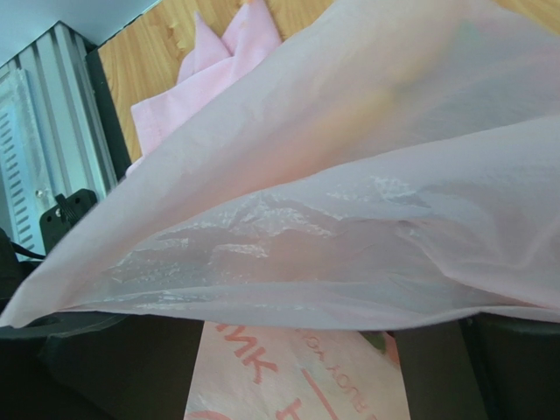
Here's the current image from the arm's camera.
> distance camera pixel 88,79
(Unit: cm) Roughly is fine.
Maybe 42 cm.
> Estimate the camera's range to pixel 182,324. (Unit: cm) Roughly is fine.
About 11 cm.
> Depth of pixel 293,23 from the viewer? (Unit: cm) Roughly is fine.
Its depth is about 32 cm.
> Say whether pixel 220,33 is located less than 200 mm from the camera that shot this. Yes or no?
no
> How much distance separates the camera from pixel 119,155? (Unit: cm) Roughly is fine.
Around 38 cm.
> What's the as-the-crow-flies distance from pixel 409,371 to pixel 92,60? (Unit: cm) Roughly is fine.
I get 45 cm.
